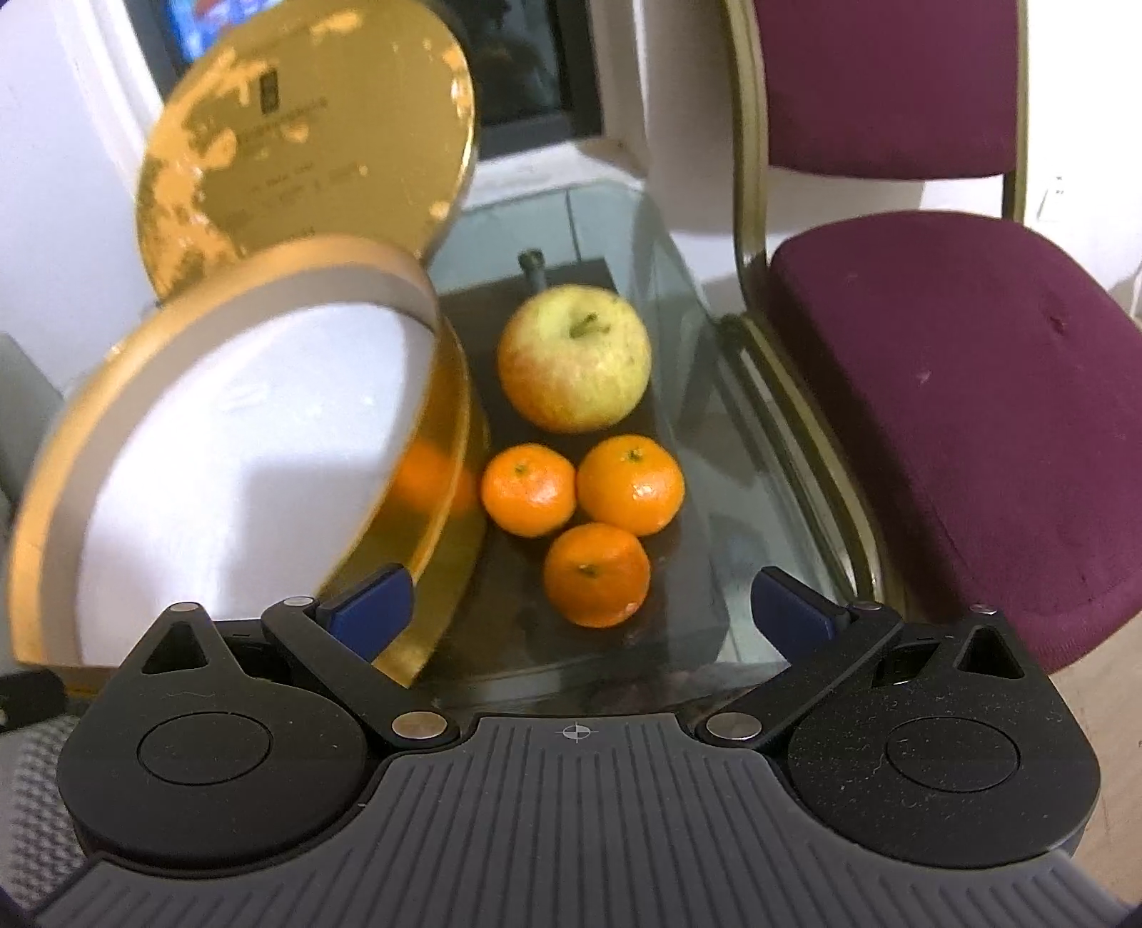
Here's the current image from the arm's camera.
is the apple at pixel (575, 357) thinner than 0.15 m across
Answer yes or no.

Yes

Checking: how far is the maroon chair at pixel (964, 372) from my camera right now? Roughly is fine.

Around 0.28 m

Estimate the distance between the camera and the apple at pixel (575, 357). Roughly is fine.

Around 0.25 m

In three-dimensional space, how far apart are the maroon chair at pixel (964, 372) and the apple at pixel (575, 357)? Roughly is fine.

Around 0.25 m

